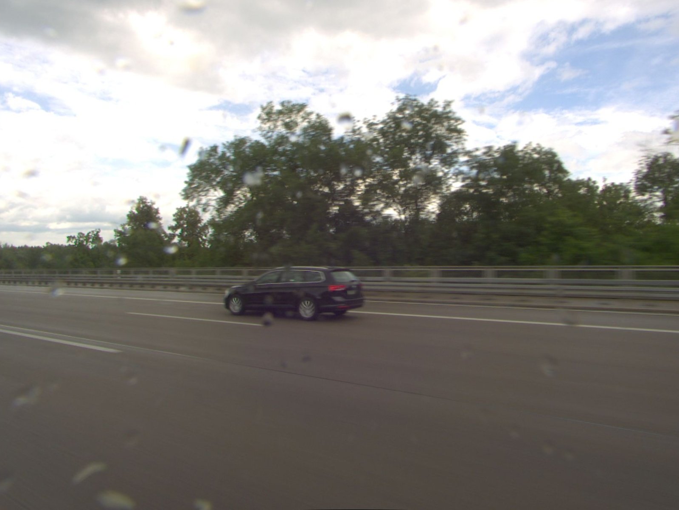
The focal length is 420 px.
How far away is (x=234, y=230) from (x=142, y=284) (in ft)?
38.7

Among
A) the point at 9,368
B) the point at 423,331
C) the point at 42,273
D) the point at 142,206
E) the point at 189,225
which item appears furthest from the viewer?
the point at 189,225

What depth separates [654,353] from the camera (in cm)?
675

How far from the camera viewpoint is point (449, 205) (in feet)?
147

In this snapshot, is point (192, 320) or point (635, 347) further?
point (192, 320)

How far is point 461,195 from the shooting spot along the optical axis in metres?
34.2

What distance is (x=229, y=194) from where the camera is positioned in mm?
37343

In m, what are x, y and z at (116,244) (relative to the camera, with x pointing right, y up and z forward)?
(-22.19, 1.03, 42.47)

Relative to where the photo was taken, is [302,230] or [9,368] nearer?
[9,368]

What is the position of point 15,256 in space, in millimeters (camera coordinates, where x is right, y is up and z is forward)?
(-58323, -215, 77163)

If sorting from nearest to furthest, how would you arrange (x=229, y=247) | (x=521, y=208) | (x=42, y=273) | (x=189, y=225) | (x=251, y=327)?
(x=251, y=327), (x=521, y=208), (x=229, y=247), (x=42, y=273), (x=189, y=225)

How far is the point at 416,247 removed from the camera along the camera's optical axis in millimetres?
28024

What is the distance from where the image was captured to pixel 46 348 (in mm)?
7418

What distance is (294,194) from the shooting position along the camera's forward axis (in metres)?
26.3

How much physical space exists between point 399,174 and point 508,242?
8.58 metres

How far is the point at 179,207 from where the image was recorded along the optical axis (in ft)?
247

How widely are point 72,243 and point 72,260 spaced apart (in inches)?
775

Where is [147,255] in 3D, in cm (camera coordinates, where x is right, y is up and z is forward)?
(-2034, -5, 4492)

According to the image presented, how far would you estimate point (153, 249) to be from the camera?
141 feet

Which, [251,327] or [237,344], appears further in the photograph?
[251,327]

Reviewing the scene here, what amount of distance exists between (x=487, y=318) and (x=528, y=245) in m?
19.4

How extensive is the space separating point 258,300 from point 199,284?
16932 mm

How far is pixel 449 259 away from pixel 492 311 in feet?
58.9
